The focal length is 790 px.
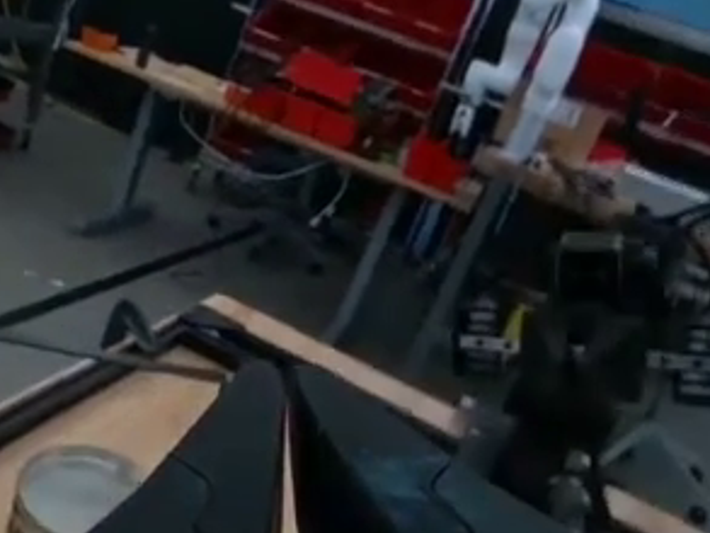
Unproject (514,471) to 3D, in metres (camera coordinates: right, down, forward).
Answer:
(0.146, 0.193, 0.772)

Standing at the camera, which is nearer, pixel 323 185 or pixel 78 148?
pixel 323 185

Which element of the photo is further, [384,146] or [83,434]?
[384,146]

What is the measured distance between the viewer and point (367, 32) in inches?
155.52

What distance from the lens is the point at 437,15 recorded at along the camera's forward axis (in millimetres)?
3909

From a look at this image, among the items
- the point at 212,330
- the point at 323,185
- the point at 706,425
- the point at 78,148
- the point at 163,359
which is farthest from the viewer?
the point at 78,148

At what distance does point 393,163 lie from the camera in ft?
10.964

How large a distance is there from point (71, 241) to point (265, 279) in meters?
0.958

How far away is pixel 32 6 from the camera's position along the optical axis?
407.1 centimetres

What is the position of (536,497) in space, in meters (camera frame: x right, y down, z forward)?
(0.164, 0.215, 0.762)

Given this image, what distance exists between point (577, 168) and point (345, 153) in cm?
90.6

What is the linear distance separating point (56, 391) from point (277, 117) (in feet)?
9.212

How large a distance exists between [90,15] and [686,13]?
3.403 m

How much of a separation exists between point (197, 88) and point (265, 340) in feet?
9.237

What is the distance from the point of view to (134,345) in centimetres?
75.1

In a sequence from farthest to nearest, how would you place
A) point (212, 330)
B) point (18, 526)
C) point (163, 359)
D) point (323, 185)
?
point (323, 185) → point (212, 330) → point (163, 359) → point (18, 526)

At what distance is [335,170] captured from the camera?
12.379 ft

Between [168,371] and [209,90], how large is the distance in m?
2.903

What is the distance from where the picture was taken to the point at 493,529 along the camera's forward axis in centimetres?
6.5

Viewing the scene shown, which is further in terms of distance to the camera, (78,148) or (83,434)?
(78,148)

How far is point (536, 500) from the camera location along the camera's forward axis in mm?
762

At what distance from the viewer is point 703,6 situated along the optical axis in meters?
4.776

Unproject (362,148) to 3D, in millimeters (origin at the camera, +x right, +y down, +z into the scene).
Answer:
(18, -496, 3371)
